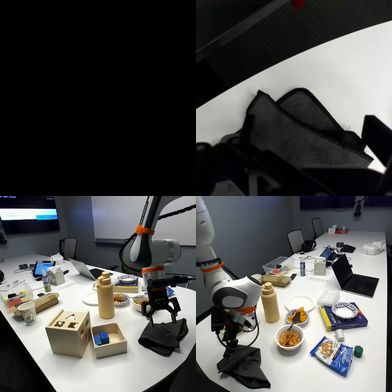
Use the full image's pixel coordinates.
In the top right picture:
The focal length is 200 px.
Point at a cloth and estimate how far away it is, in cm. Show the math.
Position in the image: (282, 130)
Opposite edges: (250, 103), (371, 160)
Size in pixels = √((371 - 250)² + (160 - 103)²) = 134 px
Real size ≈ 15.2 cm
Depth = focal length · real size / size in pixels = 200 · 15.2 / 134 = 22.7 cm
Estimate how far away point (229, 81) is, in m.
1.057
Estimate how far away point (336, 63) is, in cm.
28.4
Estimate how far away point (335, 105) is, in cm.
27.0
